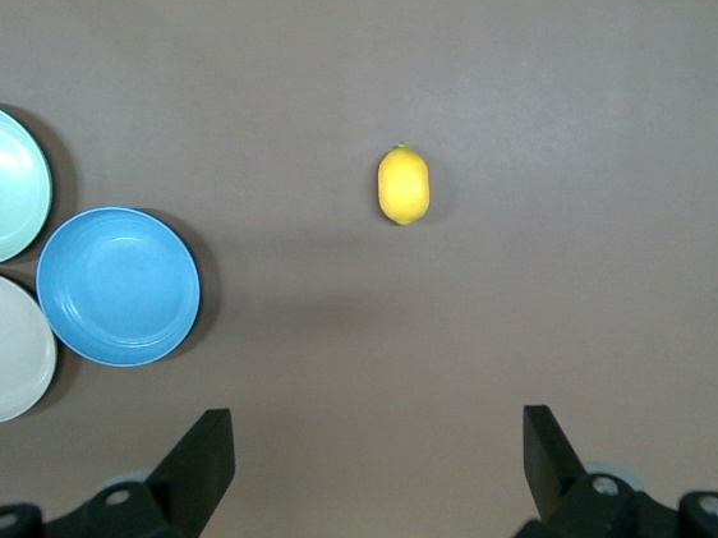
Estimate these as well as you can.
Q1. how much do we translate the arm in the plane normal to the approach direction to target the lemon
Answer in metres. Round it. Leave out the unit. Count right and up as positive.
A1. [0.00, 0.08]

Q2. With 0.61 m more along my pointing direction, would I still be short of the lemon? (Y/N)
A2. N

